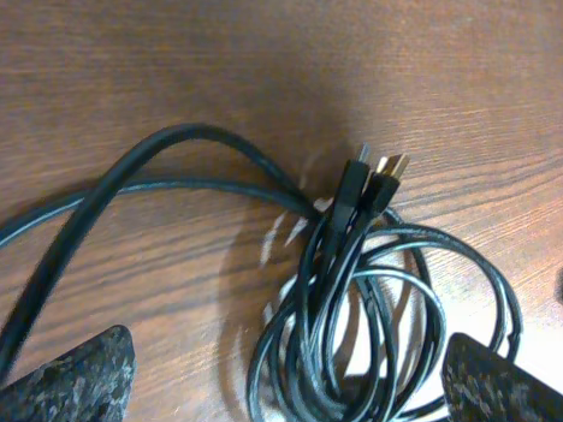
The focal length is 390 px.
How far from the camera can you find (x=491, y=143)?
0.284m

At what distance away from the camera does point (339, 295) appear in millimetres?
175

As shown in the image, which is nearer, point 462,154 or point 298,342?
point 298,342

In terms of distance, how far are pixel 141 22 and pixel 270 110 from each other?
2.55 inches

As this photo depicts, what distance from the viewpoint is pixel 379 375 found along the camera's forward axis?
20.9 centimetres

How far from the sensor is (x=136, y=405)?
0.156m

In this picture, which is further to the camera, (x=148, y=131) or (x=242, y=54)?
(x=242, y=54)

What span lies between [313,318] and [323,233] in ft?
0.126

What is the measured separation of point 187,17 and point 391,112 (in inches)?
4.92

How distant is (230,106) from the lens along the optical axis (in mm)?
177

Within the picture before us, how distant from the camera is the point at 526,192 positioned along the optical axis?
310 mm

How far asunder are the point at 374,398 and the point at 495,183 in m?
0.181

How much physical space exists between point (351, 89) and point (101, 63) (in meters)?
0.125

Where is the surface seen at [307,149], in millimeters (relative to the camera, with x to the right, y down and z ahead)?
(13, -31, 199)

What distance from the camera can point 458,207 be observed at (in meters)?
0.263

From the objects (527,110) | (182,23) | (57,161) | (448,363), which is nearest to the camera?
(448,363)

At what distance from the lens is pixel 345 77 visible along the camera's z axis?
0.212 m

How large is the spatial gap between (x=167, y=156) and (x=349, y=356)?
0.141 m

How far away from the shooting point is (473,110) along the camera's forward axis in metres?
0.273

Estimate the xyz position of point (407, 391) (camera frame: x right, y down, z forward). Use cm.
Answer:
(7.3, 10.5, 22.3)

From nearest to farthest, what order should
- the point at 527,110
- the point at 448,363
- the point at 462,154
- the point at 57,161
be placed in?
the point at 448,363, the point at 57,161, the point at 462,154, the point at 527,110

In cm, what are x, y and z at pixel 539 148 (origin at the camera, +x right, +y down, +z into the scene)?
(22.0, -5.3, 32.2)

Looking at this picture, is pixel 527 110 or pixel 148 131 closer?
pixel 148 131
